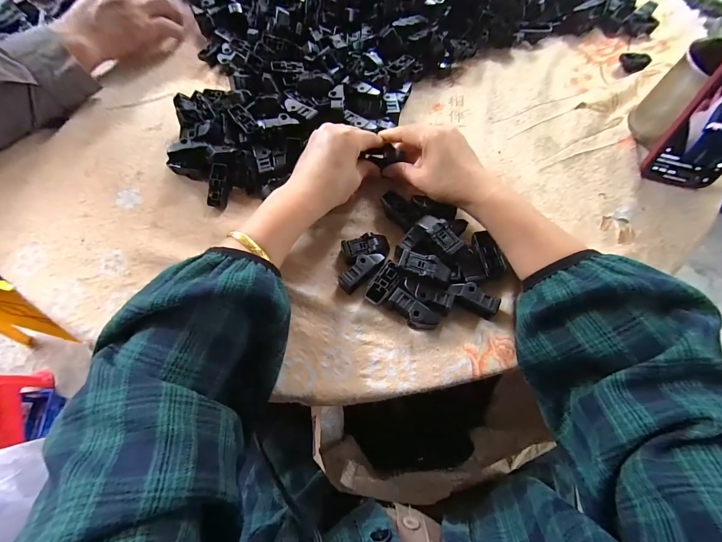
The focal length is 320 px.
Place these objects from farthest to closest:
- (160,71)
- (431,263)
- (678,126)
(160,71) > (678,126) > (431,263)

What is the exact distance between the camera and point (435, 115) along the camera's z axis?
424 mm

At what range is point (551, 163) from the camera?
15.35 inches

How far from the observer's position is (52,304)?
1.008 feet

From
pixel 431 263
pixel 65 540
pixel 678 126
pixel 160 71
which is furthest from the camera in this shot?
pixel 160 71

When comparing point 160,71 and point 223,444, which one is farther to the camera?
point 160,71

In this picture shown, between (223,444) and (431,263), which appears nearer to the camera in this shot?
(223,444)

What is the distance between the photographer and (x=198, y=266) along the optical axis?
0.24 m

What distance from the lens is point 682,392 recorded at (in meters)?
0.22

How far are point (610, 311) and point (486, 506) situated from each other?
232 mm

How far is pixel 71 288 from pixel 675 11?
3.079 ft

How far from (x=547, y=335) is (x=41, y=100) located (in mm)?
622

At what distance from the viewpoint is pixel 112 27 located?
0.42 m

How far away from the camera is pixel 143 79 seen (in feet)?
1.50

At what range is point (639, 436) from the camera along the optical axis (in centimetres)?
20.7

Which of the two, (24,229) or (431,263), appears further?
(24,229)

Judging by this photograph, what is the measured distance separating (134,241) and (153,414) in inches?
8.62

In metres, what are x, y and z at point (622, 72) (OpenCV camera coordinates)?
(0.383, -0.290, 0.467)

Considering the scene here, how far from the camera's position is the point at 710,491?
174 millimetres

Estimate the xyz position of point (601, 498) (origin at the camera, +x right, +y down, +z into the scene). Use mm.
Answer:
(168, 159, 223)

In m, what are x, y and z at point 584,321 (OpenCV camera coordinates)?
(0.177, 0.040, 0.251)

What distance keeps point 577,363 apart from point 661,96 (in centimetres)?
36.4

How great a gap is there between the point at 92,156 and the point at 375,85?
0.36 m
